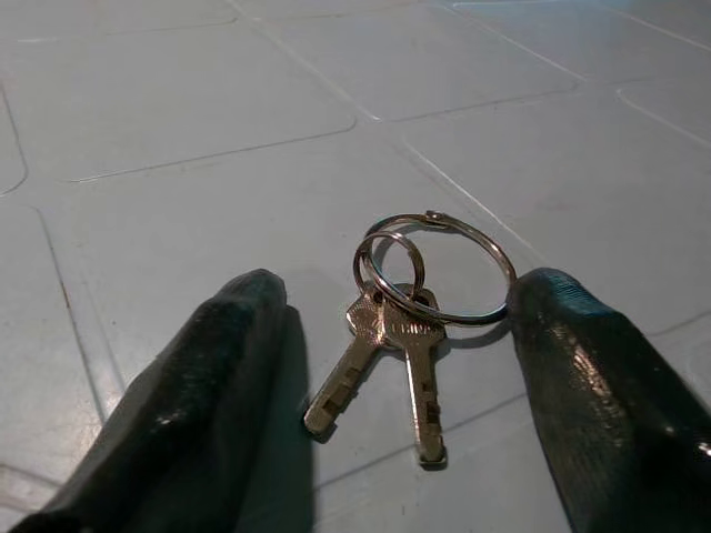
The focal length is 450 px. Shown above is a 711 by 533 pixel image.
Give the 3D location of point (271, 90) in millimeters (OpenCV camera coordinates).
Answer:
(-34, -71, 184)

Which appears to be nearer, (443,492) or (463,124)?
(443,492)

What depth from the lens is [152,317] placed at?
0.347ft

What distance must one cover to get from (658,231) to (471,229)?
6.3 cm

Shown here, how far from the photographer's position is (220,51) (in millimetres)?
205

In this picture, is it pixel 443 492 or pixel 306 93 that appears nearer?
pixel 443 492

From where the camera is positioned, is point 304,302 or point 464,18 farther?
point 464,18

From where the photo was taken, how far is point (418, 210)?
14.0 cm

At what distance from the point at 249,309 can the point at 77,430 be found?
42 millimetres

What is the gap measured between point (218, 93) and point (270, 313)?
0.123 m

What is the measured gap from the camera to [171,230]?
126 millimetres

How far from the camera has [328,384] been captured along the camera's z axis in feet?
0.306

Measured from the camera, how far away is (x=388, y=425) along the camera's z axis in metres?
0.092

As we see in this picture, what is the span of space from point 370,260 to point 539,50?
19.4 centimetres

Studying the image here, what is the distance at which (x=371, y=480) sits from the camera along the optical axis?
8.4 centimetres

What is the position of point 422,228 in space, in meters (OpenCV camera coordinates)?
(0.020, -0.010, 0.134)

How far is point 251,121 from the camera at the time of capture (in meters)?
0.167

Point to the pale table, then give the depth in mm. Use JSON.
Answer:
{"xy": [168, 123], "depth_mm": 162}
